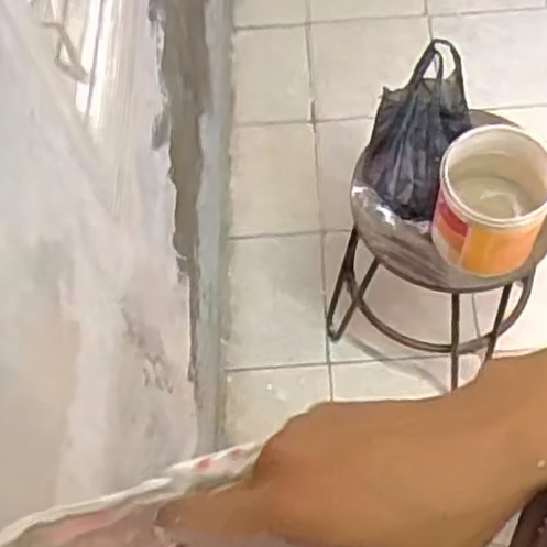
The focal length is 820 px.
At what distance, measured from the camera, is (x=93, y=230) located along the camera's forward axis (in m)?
0.884

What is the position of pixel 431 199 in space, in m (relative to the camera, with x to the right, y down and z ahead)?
(0.237, -0.111, 1.214)

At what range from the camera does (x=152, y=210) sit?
1.167 meters

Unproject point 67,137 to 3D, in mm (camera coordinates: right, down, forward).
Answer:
(-203, -135, 821)

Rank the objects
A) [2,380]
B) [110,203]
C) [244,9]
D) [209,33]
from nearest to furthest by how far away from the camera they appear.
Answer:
1. [2,380]
2. [110,203]
3. [209,33]
4. [244,9]

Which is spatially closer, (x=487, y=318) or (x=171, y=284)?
(x=171, y=284)

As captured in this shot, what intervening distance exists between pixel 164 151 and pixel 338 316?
0.568m

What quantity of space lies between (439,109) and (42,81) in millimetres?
666

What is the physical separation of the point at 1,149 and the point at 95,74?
373mm

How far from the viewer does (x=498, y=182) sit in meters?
1.178

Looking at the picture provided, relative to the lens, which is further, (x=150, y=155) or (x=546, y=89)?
(x=546, y=89)

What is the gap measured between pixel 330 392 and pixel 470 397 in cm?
134.3

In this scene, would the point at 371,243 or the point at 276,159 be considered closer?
the point at 371,243

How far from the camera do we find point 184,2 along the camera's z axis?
5.317ft

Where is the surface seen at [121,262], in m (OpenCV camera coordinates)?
(-0.178, -0.013, 0.972)

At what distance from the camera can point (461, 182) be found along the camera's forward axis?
118.8 centimetres

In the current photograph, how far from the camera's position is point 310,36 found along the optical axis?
199.7 centimetres

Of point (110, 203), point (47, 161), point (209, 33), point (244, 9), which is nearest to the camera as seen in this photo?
point (47, 161)

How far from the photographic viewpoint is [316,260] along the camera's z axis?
1751 mm

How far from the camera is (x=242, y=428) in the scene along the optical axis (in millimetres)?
1614

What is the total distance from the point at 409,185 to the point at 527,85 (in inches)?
30.46

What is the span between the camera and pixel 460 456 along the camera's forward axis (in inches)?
12.17

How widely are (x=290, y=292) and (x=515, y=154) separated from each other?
2.416ft
